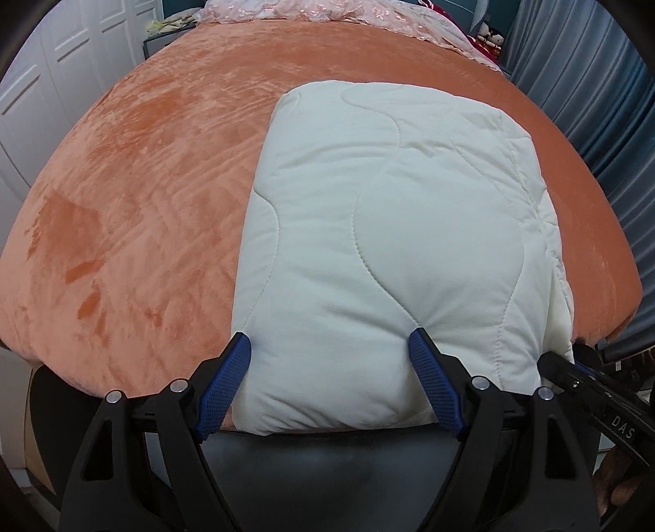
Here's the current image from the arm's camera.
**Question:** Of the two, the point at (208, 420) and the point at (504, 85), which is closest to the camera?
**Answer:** point at (208, 420)

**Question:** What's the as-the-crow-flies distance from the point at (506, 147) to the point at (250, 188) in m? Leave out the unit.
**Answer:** 0.248

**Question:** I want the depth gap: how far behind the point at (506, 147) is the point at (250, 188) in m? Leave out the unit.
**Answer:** 0.097

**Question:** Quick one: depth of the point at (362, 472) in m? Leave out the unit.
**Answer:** 0.154

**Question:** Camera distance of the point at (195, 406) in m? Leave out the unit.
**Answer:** 0.064

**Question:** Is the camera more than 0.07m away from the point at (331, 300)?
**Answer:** yes

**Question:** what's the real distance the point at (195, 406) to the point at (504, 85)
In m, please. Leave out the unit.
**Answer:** 1.417

